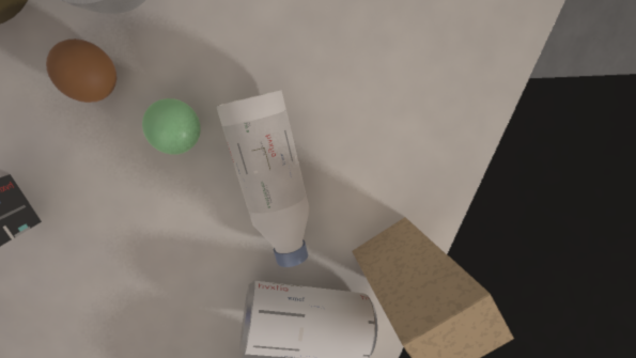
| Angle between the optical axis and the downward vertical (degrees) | 17 |
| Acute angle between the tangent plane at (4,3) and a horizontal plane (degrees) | 90 |
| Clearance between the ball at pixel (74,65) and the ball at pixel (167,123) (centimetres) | 2.8 |
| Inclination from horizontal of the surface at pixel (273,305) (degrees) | 58 |
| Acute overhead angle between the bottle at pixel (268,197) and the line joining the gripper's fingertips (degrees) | 77 |
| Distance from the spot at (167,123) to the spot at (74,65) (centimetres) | 6.7 |
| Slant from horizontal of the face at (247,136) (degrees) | 16 |
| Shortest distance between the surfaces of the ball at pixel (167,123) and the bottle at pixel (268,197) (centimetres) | 1.7 |
